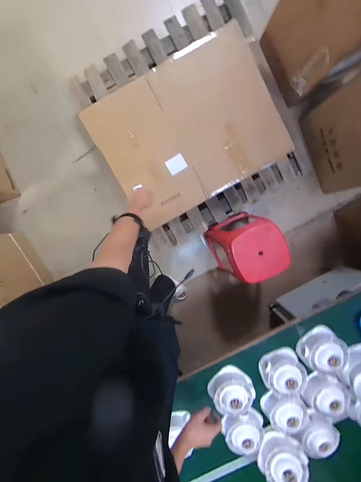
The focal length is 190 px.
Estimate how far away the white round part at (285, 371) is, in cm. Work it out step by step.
Opposite edges: (283, 347), (283, 396)
Real span ~ 16.5 cm
Span in pixels = 396 - 347 = 49 px
Depth = focal length * real span / span in pixels = 190 * 16.5 / 49 = 64.0 cm
